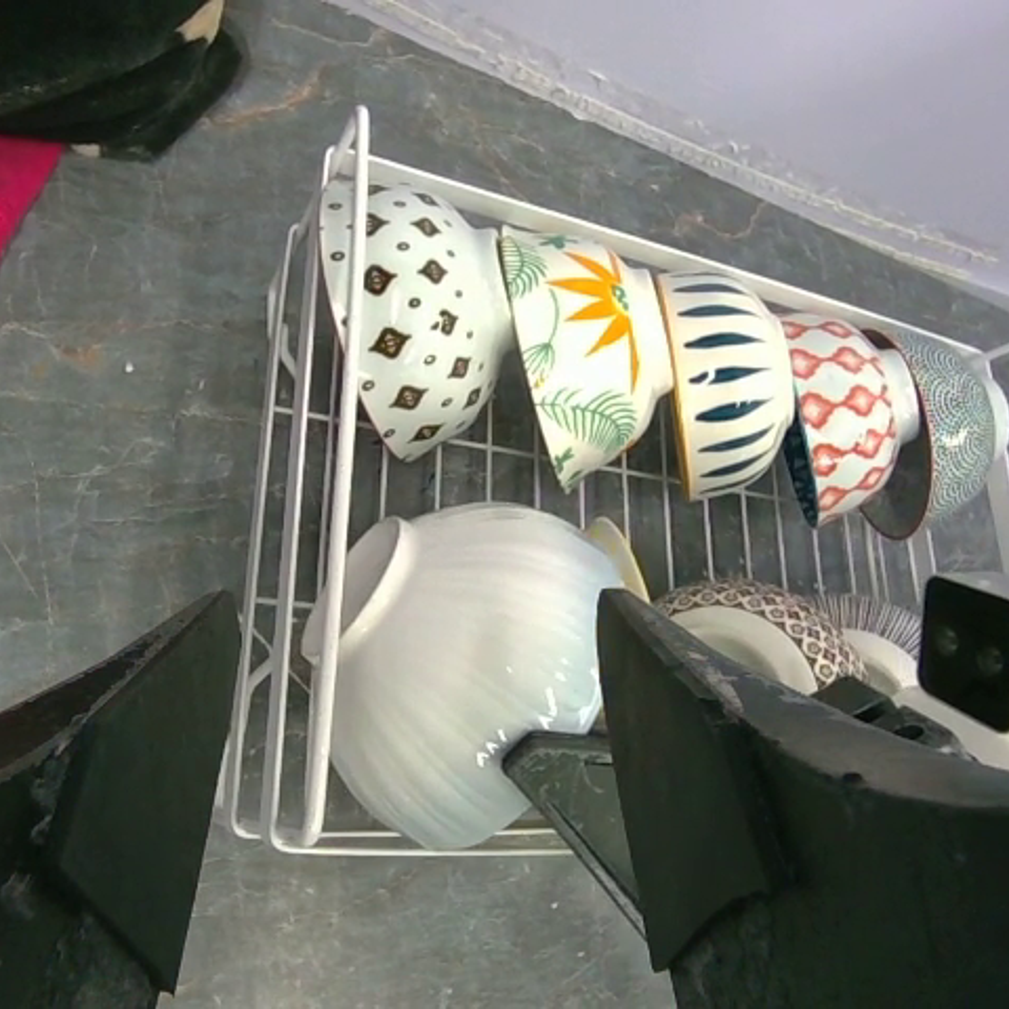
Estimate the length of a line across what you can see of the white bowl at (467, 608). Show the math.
Physical span: about 10.7 cm
Opposite edges: (437, 849), (496, 505)
Apparent span = sqrt((496 - 437)^2 + (849 - 505)^2) = 349 px
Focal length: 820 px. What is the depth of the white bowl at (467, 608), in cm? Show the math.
Depth = focal length * physical span / apparent span = 820 * 10.7 / 349 = 25.1 cm
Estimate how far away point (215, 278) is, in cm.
40.7
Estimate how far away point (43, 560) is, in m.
0.340
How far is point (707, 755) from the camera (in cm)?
9.0
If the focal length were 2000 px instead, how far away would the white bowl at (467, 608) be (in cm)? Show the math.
Depth = focal length * physical span / apparent span = 2000 * 10.7 / 349 = 61.3 cm
